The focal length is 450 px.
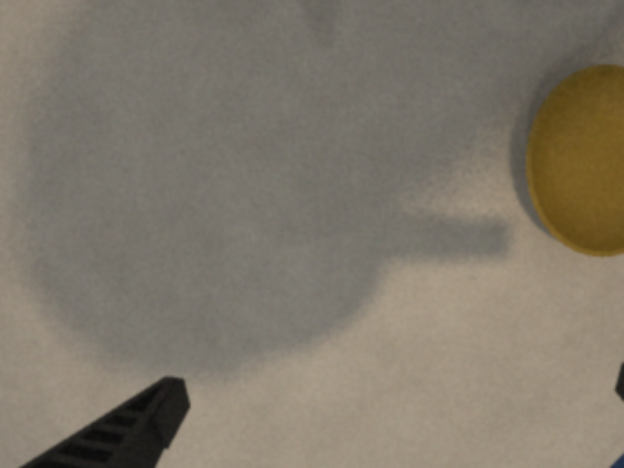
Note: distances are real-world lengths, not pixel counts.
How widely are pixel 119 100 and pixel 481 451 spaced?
32.3 cm

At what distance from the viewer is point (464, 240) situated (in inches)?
9.27

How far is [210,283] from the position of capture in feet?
0.84

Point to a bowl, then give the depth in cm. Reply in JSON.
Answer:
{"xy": [605, 161], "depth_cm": 21.1}

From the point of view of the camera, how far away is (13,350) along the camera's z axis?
0.29 metres

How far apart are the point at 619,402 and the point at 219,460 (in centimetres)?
29.2

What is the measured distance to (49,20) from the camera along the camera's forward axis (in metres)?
0.23

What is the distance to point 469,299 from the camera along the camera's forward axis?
9.59 inches

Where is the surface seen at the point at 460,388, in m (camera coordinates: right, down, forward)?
(0.091, 0.097, 0.259)

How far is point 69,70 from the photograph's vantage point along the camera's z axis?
23.5cm

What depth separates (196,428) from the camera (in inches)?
11.29

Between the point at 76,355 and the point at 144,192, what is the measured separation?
13.5 cm

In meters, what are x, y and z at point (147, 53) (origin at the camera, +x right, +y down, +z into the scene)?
(-0.094, -0.100, 0.228)

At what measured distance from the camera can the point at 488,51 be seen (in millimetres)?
209

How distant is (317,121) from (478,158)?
0.09m
